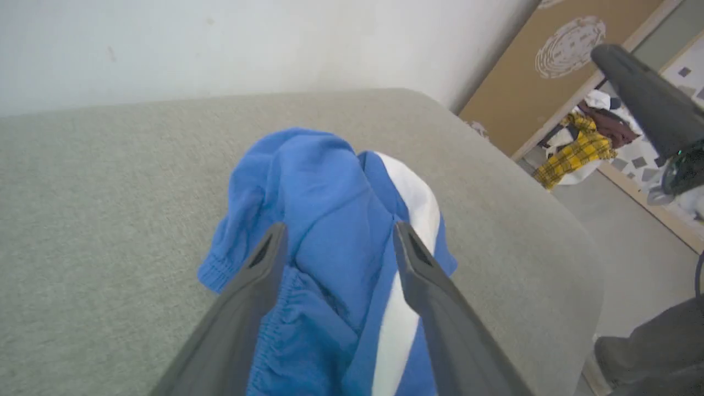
Tell me if the spot at pixel 478,169 is beyond 17 cm from the camera.
Answer:
Yep.
Give me the range from the camera to the spot at pixel 407,275. Roughly is fine.
Answer:
8 cm.
Estimate how far the spot at pixel 478,169 lies from the spot at pixel 141,210 in the physical scene. Roughly is fine.
Answer:
43 cm.
